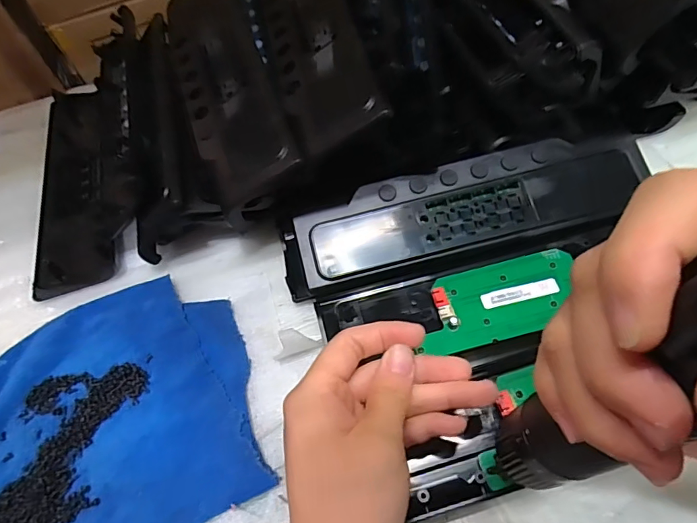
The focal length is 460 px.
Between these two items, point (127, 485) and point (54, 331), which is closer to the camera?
point (127, 485)

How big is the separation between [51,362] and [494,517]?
0.29m

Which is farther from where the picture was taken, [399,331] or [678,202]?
[399,331]

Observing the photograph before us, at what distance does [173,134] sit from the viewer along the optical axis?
0.33m

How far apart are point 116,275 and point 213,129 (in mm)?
134

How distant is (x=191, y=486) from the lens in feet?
0.85

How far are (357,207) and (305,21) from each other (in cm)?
14.2

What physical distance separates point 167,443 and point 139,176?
0.17 m

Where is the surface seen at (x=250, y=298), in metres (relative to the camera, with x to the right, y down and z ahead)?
(-0.069, 0.026, 0.327)

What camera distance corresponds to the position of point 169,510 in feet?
0.83

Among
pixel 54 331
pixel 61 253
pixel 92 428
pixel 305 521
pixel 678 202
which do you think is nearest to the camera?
pixel 678 202

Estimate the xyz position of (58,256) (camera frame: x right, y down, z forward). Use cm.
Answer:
(-23.9, -0.4, 38.3)

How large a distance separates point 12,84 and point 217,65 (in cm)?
97.5

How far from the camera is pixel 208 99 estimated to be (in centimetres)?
33.4

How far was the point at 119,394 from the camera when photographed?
0.29 meters

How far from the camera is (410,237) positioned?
308mm

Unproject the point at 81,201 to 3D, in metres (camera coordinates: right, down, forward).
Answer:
(-0.251, -0.056, 0.436)

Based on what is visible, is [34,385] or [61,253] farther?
[61,253]

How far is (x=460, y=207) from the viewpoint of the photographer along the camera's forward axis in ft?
1.03

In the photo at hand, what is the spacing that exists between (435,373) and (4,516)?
253 millimetres

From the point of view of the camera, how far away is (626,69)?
0.33 metres

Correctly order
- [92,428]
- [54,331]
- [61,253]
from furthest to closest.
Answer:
[61,253] > [54,331] > [92,428]

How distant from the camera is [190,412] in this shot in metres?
0.28
